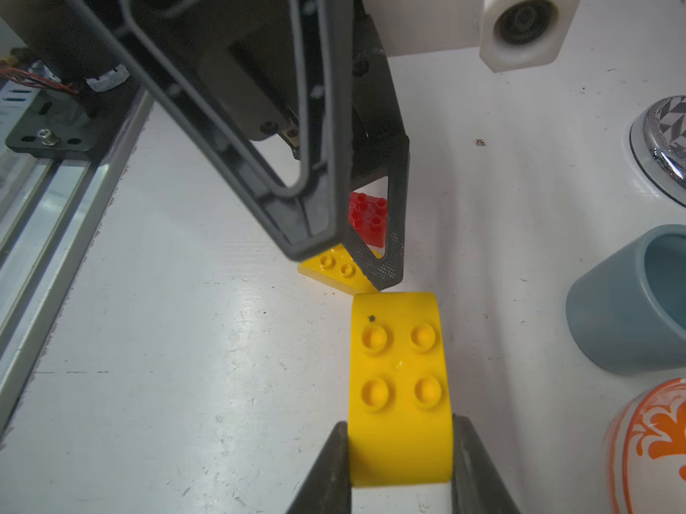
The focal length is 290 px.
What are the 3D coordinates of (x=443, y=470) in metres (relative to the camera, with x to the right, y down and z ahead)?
(0.028, 0.057, 0.077)

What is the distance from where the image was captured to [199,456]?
0.182 m

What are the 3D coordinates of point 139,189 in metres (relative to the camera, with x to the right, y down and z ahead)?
(-0.170, -0.053, 0.273)

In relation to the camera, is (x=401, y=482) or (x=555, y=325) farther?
(x=555, y=325)

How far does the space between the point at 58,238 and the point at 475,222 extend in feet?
1.102

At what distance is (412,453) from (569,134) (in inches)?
14.26

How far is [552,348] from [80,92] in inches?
18.38

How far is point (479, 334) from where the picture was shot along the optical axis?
0.202 meters

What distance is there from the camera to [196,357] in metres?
0.208

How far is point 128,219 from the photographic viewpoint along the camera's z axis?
25.9cm

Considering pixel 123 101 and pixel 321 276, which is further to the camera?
pixel 123 101

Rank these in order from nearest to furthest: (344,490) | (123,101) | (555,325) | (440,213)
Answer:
(344,490) < (555,325) < (440,213) < (123,101)

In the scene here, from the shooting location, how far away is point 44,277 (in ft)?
0.781

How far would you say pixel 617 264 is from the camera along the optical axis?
15.8 centimetres

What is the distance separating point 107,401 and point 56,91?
0.915ft

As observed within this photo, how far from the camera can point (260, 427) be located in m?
0.186

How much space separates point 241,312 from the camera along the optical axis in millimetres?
220

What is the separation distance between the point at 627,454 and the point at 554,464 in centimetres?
4.2

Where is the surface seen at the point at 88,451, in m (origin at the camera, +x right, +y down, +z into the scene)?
(-0.148, 0.107, 0.187)

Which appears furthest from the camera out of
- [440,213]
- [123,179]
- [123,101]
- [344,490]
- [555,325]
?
[123,101]

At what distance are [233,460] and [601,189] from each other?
14.81 inches

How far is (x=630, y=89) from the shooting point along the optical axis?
1.067ft

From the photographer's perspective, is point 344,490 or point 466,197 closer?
point 344,490
